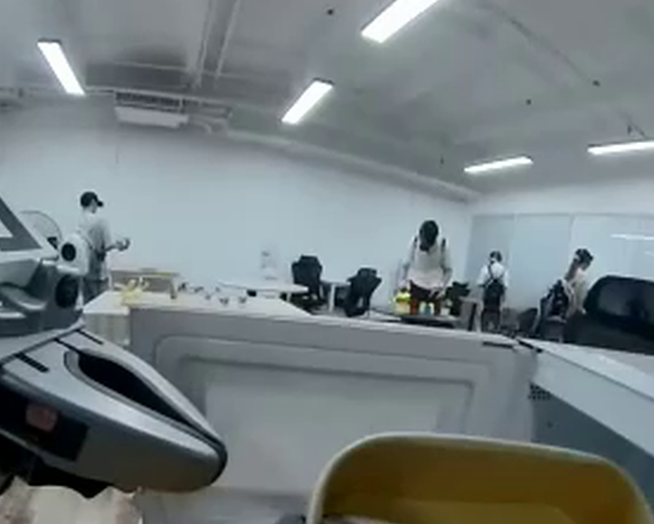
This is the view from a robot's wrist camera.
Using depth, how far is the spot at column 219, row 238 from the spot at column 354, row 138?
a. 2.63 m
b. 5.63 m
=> a. 2.63 m
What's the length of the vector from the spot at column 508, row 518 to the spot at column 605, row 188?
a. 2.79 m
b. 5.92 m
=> b. 5.92 m
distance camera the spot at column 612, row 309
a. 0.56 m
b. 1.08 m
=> b. 1.08 m
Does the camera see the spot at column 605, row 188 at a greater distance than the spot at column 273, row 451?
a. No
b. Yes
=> b. Yes
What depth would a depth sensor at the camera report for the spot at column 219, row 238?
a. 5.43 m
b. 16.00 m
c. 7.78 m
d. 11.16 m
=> a. 5.43 m
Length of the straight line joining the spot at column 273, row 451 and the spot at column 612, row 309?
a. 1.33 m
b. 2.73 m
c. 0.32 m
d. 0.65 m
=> a. 1.33 m
